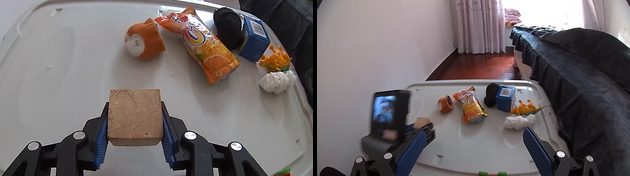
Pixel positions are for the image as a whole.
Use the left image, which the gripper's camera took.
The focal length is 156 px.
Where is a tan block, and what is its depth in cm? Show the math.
Position in the image: (135, 116)
Edges: (108, 118), (161, 117)
Size in the image = sqrt((161 - 108)^2 + (118 - 117)^2) = 53 px
Physical size: about 3.4 cm
Depth = focal length * physical size / size in the image = 156 * 3.4 / 53 = 10.0 cm
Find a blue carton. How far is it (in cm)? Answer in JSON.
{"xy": [255, 38], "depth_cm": 19.5}
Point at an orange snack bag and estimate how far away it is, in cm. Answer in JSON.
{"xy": [205, 46], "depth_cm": 19.5}
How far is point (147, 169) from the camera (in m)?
0.129
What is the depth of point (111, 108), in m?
0.099
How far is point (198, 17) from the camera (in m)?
0.249
